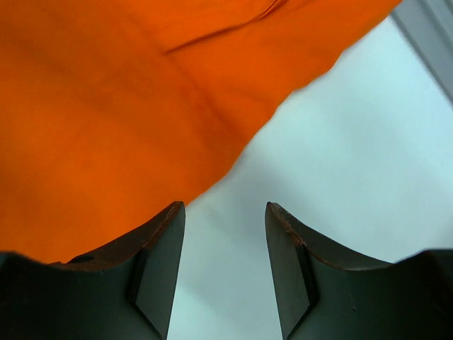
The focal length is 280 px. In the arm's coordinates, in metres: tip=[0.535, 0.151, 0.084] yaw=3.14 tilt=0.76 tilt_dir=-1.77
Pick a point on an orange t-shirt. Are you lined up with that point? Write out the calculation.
Orange t-shirt: at (134, 100)
Where the gripper would land, going straight down: (208, 185)
Gap right in the image ≈ -0.053 m
Gap up in the image ≈ 0.064 m
Image right, in the arm's axes = (cos(yaw), sin(yaw)) = (cos(3.14), sin(3.14)) = (-1.000, 0.002)
Image up, in the arm's axes = (-sin(yaw), cos(yaw)) = (-0.002, -1.000)
Move = gap right · image right + gap up · image up = -0.053 · (-1.000, 0.002) + 0.064 · (-0.002, -1.000) = (0.053, -0.064) m
Goal = tip + move = (0.535, 0.151) + (0.053, -0.064) = (0.588, 0.087) m
Length of the move = √(0.053² + (-0.064)²) = 0.083 m
Lined up (within 0.02 m)? 0.083 ≥ 0.02, so no
